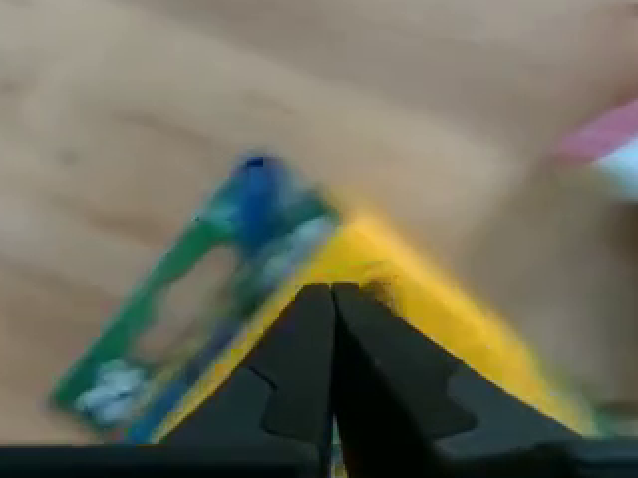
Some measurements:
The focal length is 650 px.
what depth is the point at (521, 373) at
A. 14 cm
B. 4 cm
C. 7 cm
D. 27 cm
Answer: A
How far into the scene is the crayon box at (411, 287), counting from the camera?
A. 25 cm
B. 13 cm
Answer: B
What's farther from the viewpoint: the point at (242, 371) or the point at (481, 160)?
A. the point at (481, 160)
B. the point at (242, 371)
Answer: A
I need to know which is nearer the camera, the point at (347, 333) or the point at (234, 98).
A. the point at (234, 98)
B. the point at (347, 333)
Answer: B
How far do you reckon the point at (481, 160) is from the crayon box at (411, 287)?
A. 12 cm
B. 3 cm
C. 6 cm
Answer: B
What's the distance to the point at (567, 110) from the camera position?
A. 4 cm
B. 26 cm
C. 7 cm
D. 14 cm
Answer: D
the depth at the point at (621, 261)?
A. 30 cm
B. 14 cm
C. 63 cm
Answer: B
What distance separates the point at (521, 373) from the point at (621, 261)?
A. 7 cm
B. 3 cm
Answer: B
